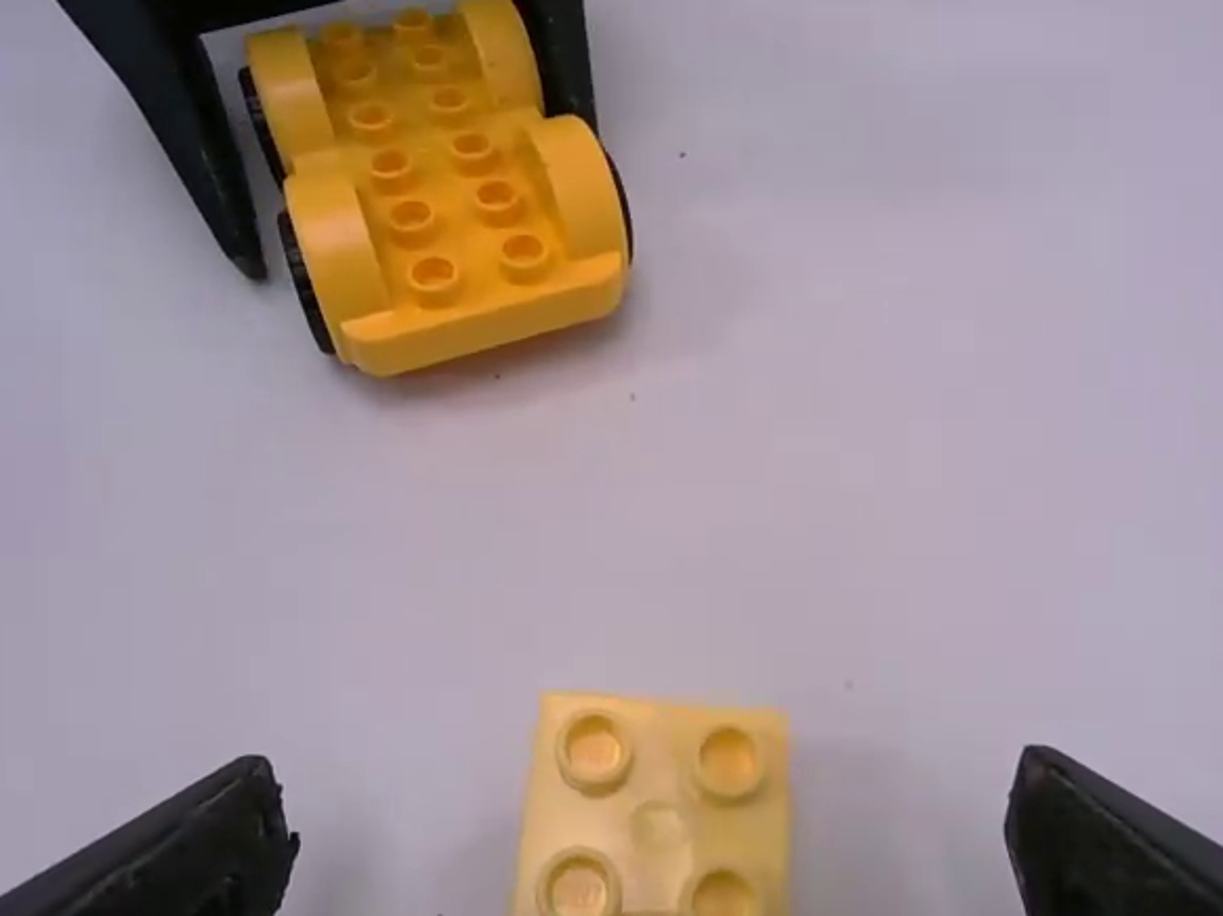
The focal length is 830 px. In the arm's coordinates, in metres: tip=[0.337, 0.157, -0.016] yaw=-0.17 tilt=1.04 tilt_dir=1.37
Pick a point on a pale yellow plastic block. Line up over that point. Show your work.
Pale yellow plastic block: at (660, 826)
Going straight down, the gripper lands at: (646, 808)
Offset right in the image ≈ 0.002 m
Offset up in the image ≈ -0.003 m
Image right, in the arm's axes = (cos(yaw), sin(yaw)) = (cos(-0.17), sin(-0.17)) = (0.986, -0.169)
Image up, in the arm's axes = (-sin(yaw), cos(yaw)) = (0.169, 0.986)
Move = offset right * image right + offset up * image up = 0.002 * (0.986, -0.169) + (-0.003) * (0.169, 0.986) = (0.001, -0.003) m
Goal = tip + move = (0.337, 0.157) + (0.001, -0.003) = (0.338, 0.154) m
Length of the move = sqrt(0.001^2 + (-0.003)^2) = 0.003 m
Already lined up (within 0.02 m)? 0.003 < 0.02, so yes
